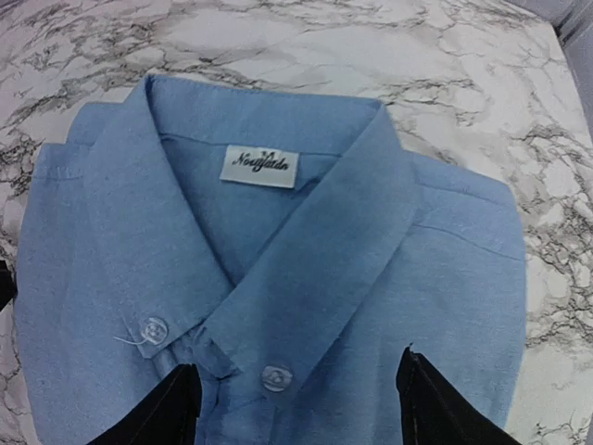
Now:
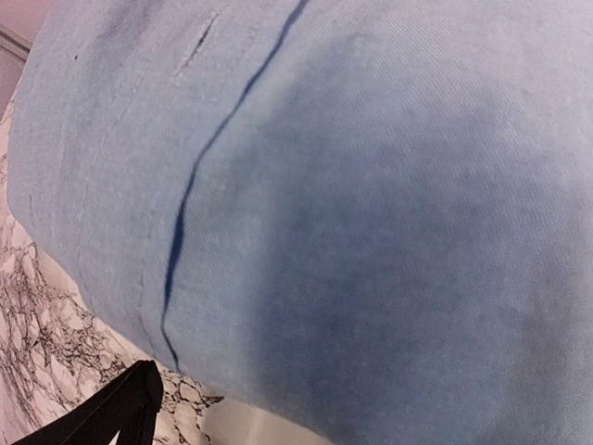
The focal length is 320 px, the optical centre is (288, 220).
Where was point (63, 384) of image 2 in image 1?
out of view
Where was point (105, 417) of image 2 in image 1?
on the gripper
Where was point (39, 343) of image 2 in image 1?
out of view
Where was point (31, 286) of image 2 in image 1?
out of view
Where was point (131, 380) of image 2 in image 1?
on the gripper
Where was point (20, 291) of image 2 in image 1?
out of view
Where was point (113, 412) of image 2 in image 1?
on the gripper
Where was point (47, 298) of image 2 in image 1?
out of view
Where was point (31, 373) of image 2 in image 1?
out of view
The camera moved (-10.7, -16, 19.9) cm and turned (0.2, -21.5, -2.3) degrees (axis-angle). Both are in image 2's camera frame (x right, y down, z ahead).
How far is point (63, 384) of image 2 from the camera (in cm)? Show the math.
Match in image 1: out of view, so can't triangulate
Estimated depth: about 16.1 cm
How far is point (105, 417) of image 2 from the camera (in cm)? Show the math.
Match in image 1: it moves with the camera, so can't triangulate
Estimated depth: about 6.0 cm
